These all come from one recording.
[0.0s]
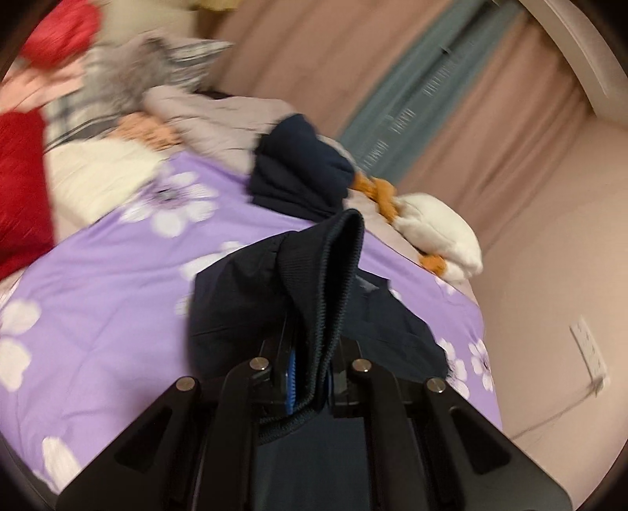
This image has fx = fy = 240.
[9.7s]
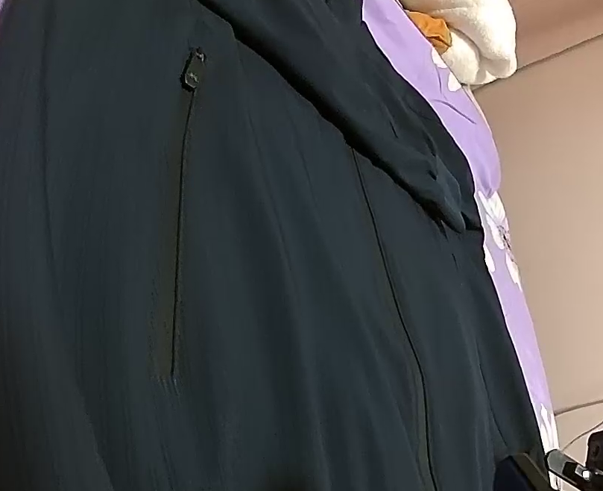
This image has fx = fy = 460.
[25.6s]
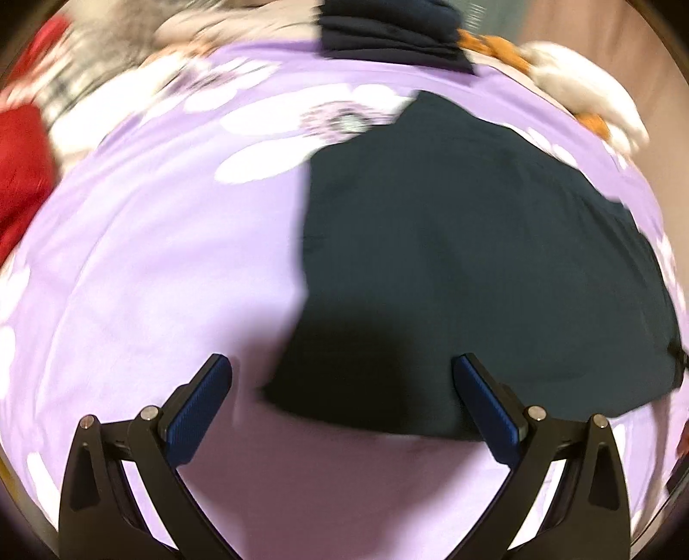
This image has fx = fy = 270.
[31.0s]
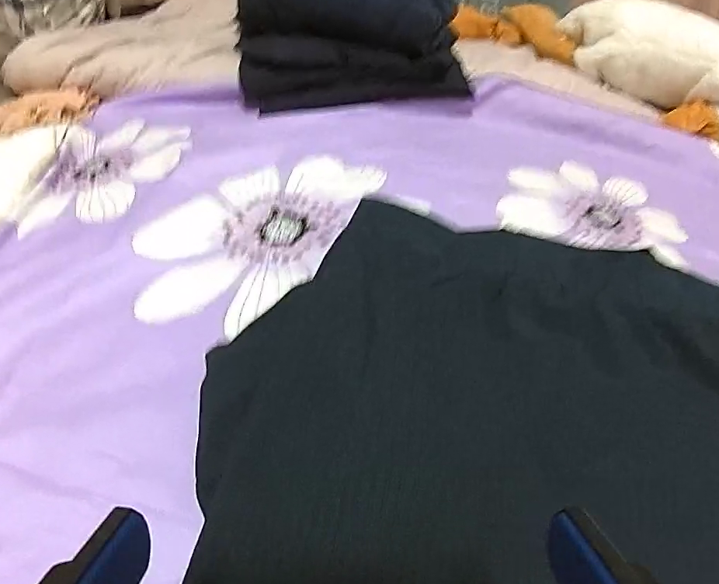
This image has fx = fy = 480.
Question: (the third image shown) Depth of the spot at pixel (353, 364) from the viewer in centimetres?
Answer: It's 11.6 centimeters away.

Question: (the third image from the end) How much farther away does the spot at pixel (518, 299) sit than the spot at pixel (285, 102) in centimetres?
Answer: I'd say 49.4 centimeters.

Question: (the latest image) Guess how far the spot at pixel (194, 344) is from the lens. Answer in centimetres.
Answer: 30.6 centimeters from the camera.

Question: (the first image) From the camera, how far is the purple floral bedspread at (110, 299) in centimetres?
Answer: Maybe 25.9 centimeters.

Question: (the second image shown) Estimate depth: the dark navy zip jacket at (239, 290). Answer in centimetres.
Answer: It's roughly 16.2 centimeters from the lens.

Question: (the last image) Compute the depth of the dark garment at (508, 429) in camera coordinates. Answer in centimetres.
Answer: That's 25.6 centimeters.

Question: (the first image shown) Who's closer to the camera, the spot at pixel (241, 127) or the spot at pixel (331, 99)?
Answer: The spot at pixel (241, 127).

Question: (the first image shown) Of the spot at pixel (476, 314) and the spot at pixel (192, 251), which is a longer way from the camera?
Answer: The spot at pixel (476, 314) is further.

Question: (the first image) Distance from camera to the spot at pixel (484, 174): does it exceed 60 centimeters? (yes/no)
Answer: yes

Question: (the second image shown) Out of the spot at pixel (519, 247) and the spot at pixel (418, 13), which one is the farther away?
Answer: The spot at pixel (519, 247) is deeper.

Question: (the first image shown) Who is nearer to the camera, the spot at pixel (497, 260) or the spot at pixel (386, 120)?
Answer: The closer one is the spot at pixel (386, 120).

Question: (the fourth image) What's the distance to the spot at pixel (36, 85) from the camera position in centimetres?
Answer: Depth: 64.4 centimeters.

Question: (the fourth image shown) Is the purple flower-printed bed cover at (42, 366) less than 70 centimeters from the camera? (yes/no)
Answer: yes

